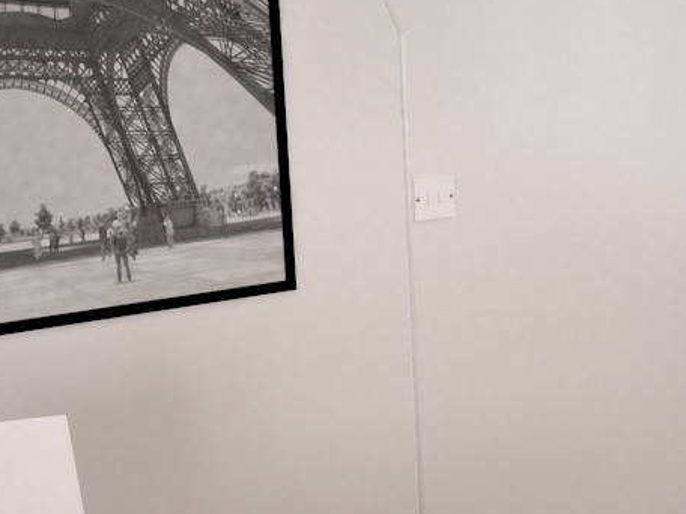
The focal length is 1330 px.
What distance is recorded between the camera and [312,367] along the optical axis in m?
3.18

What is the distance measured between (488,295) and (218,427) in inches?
30.6

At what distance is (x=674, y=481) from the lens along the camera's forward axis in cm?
376

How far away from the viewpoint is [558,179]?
135 inches

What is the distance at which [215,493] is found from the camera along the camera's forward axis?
3.11 metres

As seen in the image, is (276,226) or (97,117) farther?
(276,226)

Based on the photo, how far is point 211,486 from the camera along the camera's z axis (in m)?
3.10

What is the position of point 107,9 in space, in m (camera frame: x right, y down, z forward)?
(-0.49, -0.52, 2.82)

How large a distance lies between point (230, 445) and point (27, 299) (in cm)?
60

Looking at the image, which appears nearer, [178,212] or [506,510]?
[178,212]

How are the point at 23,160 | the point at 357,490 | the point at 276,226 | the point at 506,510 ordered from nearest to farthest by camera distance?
the point at 23,160
the point at 276,226
the point at 357,490
the point at 506,510

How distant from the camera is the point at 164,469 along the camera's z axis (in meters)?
3.04

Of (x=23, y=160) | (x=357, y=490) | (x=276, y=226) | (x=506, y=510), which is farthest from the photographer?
(x=506, y=510)

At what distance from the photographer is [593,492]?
3631mm

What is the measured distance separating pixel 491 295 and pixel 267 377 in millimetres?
639

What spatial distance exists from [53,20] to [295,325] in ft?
2.92

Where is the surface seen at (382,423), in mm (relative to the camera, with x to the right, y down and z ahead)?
(99, 411, 3291)

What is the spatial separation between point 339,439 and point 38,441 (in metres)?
1.31

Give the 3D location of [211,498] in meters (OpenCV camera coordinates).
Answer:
(-0.31, 0.56, 3.11)

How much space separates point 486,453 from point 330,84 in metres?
1.05

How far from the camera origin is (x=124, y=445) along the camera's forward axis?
2992 mm

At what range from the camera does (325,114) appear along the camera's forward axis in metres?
3.10

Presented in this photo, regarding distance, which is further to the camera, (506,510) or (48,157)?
(506,510)
